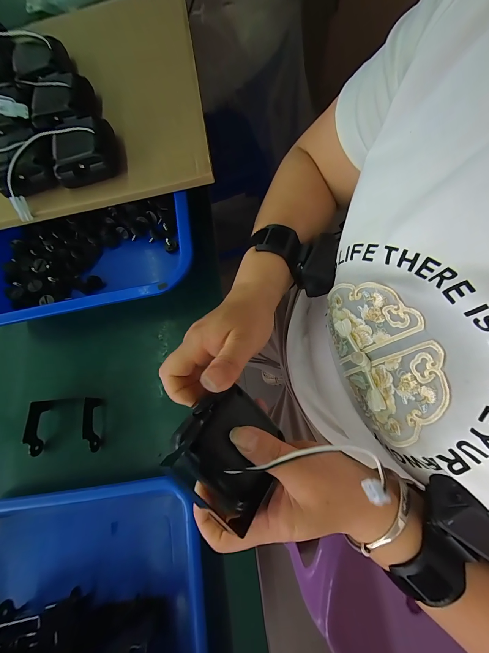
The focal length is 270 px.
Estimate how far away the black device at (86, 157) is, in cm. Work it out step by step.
Edges: (86, 117), (86, 185)
Physical size ≈ 7.3 cm
Size in pixels = 185 − 117 = 68 px
Depth = focal length × physical size / size in pixels = 270 × 7.3 / 68 = 29.0 cm
